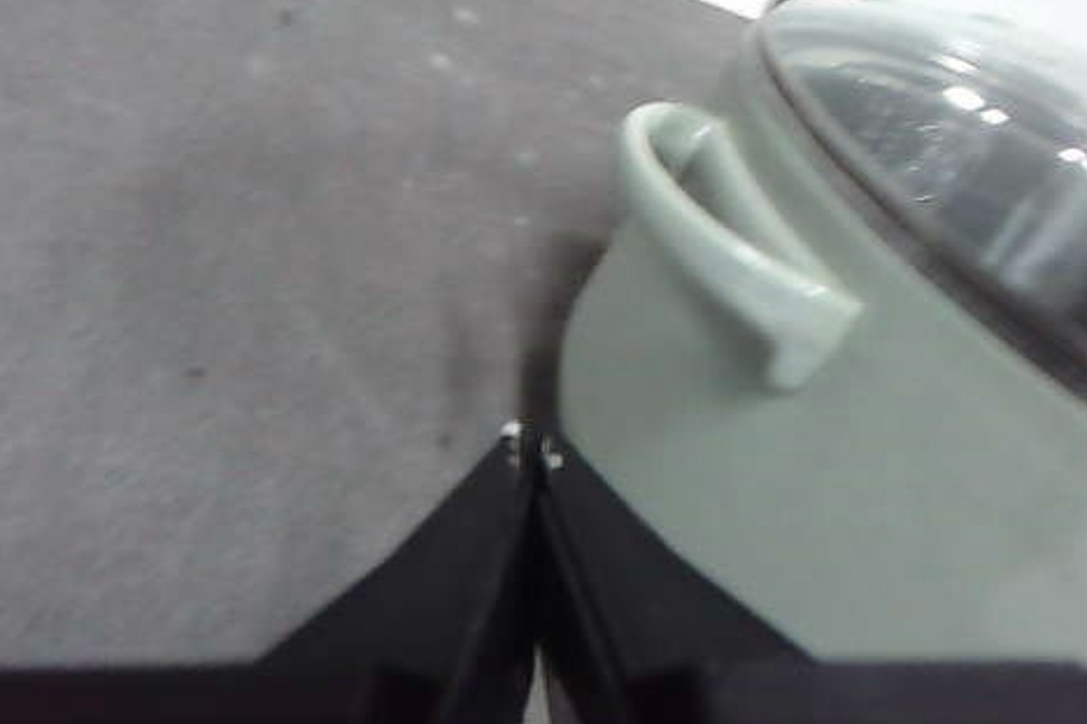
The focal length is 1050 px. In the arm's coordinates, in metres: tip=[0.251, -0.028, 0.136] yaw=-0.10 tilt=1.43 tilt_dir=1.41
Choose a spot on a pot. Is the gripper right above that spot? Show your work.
Pot: pixel (911, 352)
Going straight down, the gripper lands: below the picture
Offset right in the picture ≈ 0.080 m
Offset up in the picture ≈ 0.069 m
Picture right, in the arm's axes = (cos(yaw), sin(yaw)) = (cos(-0.10), sin(-0.10)) = (0.995, -0.100)
Picture up, in the arm's axes = (-sin(yaw), cos(yaw)) = (0.100, 0.995)
Move = offset right · picture right + offset up · picture up = 0.080 · (0.995, -0.100) + 0.069 · (0.100, 0.995) = (0.087, 0.061) m
Target = tip + move = (0.251, -0.028) + (0.087, 0.061) = (0.338, 0.033) m
Length of the move = √(0.087² + 0.061²) = 0.106 m
Lined up (within 0.02 m)? 0.106 ≥ 0.02, so no
